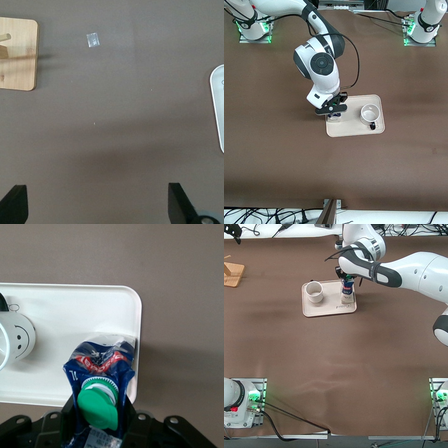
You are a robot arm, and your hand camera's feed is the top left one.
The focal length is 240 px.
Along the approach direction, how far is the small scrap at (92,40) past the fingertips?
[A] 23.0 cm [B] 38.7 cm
[B]

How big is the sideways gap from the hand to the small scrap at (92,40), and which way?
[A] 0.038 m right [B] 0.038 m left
[B]

